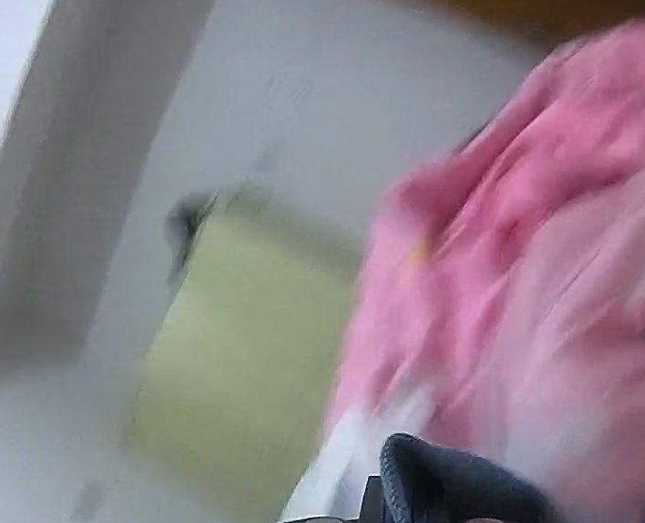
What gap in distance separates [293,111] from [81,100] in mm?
924

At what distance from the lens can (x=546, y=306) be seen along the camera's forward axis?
59.4cm

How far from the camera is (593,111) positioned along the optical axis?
87.9 centimetres

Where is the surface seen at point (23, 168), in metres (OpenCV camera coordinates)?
(-1.152, -0.372, 2.416)

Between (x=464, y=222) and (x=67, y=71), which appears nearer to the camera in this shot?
(x=464, y=222)

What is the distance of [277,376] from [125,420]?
86.2cm

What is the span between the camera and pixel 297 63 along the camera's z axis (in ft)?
8.851

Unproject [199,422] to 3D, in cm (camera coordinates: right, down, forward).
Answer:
(-47.8, 60.5, 252.5)

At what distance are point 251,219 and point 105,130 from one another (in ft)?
3.188

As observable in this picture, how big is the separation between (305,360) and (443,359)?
66.22 inches

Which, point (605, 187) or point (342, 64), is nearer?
point (605, 187)

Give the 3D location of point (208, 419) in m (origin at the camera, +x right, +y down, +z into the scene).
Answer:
(-0.438, 0.589, 2.505)

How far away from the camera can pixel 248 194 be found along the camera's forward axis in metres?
2.791

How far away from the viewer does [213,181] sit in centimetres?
287.2

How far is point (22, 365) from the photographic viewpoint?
288.4 centimetres

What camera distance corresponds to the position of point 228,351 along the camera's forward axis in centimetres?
246.7

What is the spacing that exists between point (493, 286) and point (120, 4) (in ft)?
7.833

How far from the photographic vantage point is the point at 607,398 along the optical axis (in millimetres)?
501

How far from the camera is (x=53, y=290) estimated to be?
3160 mm

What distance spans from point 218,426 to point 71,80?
1.488m

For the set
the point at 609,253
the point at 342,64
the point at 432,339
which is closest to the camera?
the point at 609,253

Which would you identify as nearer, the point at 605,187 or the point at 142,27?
the point at 605,187

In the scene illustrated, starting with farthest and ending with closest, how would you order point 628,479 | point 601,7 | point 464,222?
point 601,7
point 464,222
point 628,479
